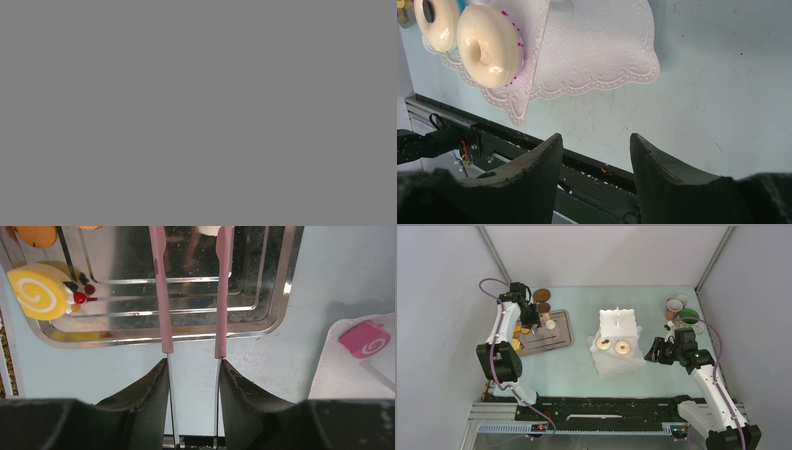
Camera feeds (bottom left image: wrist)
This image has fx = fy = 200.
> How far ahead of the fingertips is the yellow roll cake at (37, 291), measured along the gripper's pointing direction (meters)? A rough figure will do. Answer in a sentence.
Projected onto the approach axis, the distance from the fingertips to the yellow roll cake at (37, 291) comes to 0.09 meters.
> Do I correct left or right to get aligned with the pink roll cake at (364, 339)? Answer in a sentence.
To bring the tool in line with the pink roll cake at (364, 339), nudge it right.
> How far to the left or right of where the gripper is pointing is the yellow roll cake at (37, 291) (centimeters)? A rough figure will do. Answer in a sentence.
I need to move sideways to line up with the yellow roll cake at (37, 291), and the move is 17 centimeters left.
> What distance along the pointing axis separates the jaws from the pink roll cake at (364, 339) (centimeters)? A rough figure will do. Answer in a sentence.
Along the gripper's pointing direction, the pink roll cake at (364, 339) lies ahead of the fingertips by 12 centimeters.
